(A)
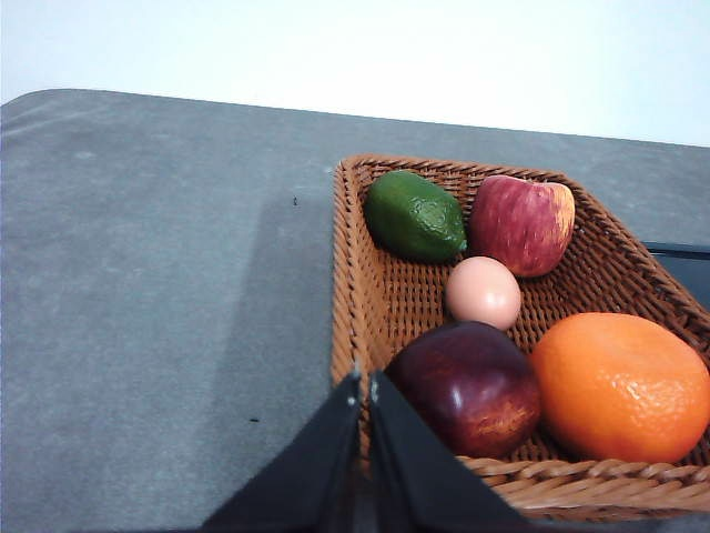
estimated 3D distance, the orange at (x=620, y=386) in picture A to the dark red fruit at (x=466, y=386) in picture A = 6.7 centimeters
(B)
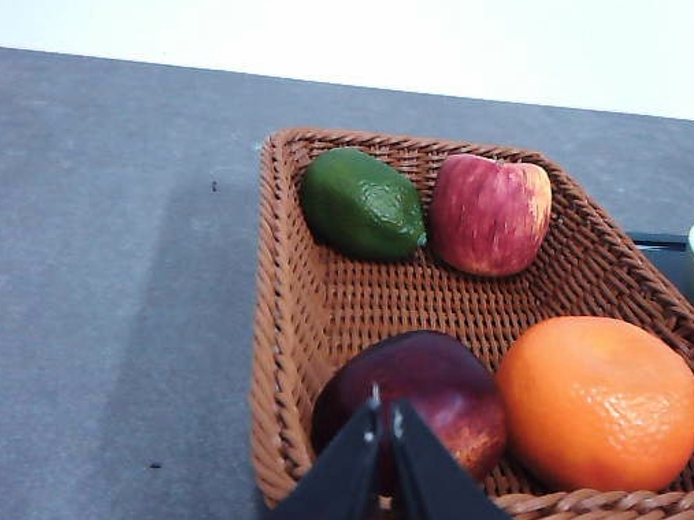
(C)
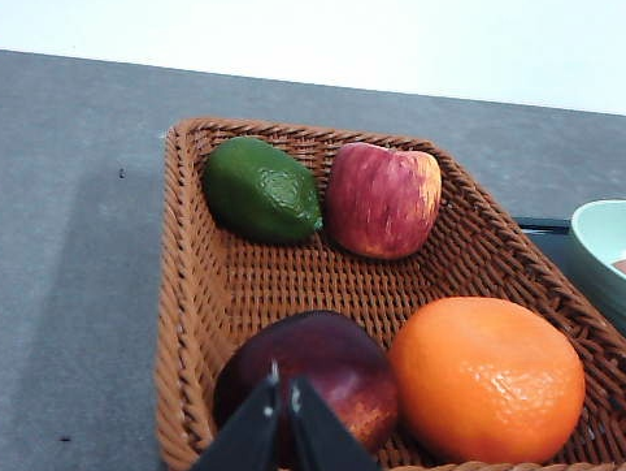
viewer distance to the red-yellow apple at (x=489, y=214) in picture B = 33.5 centimeters
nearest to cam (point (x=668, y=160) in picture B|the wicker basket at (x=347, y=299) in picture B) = the wicker basket at (x=347, y=299) in picture B
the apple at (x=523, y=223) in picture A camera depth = 33.4 centimeters
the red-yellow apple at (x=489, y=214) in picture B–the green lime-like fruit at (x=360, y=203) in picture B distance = 7.2 centimeters
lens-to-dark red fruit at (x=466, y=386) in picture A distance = 19.8 centimeters
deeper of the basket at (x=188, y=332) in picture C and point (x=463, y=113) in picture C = point (x=463, y=113) in picture C
